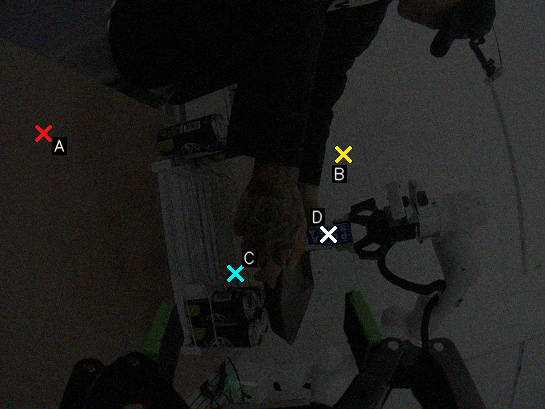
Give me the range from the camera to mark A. Depth: 12.2 inches.
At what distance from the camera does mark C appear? Its depth is about 34.1 inches.
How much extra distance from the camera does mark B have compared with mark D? Roughly 56.9 inches.
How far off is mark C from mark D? Estimated: 13.4 inches.
